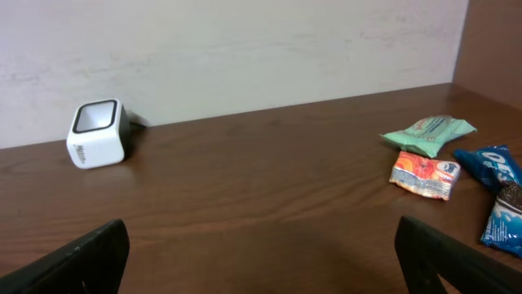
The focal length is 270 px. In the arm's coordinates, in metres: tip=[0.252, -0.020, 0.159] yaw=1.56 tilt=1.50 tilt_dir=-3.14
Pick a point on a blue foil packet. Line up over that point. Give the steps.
Blue foil packet: at (502, 232)
Spot straight below the gripper: below the picture
Error right in the picture ≈ 0.227 m
Error up in the picture ≈ 0.126 m
Picture right, in the arm's axes = (cos(yaw), sin(yaw)) = (cos(1.56), sin(1.56)) = (0.011, 1.000)
Picture up, in the arm's axes = (-sin(yaw), cos(yaw)) = (-1.000, 0.011)
Move = error right × picture right + error up × picture up = 0.227 × (0.011, 1.000) + 0.126 × (-1.000, 0.011) = (-0.124, 0.228) m
Target = tip + move = (0.252, -0.020) + (-0.124, 0.228) = (0.128, 0.208) m
Length of the move = √((-0.124)² + 0.228²) = 0.260 m
Lined up before moving (within 0.02 m)? 0.260 ≥ 0.02, so no
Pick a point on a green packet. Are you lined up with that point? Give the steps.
Green packet: at (435, 130)
Spot straight below the gripper: below the picture
Error right in the picture ≈ 0.255 m
Error up in the picture ≈ 0.303 m
Picture right, in the arm's axes = (cos(yaw), sin(yaw)) = (cos(1.56), sin(1.56)) = (0.011, 1.000)
Picture up, in the arm's axes = (-sin(yaw), cos(yaw)) = (-1.000, 0.011)
Move = error right × picture right + error up × picture up = 0.255 × (0.011, 1.000) + 0.303 × (-1.000, 0.011) = (-0.300, 0.258) m
Target = tip + move = (0.252, -0.020) + (-0.300, 0.258) = (-0.048, 0.238) m
Length of the move = √((-0.300)² + 0.258²) = 0.396 m
Lined up (within 0.02 m)? 0.396 ≥ 0.02, so no
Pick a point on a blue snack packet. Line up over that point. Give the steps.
Blue snack packet: at (488, 162)
Spot straight below the gripper: below the picture
Error right in the picture ≈ 0.277 m
Error up in the picture ≈ 0.221 m
Picture right, in the arm's axes = (cos(yaw), sin(yaw)) = (cos(1.56), sin(1.56)) = (0.011, 1.000)
Picture up, in the arm's axes = (-sin(yaw), cos(yaw)) = (-1.000, 0.011)
Move = error right × picture right + error up × picture up = 0.277 × (0.011, 1.000) + 0.221 × (-1.000, 0.011) = (-0.218, 0.279) m
Target = tip + move = (0.252, -0.020) + (-0.218, 0.279) = (0.034, 0.259) m
Length of the move = √((-0.218)² + 0.279²) = 0.354 m
Lined up before moving (within 0.02 m)? 0.354 ≥ 0.02, so no
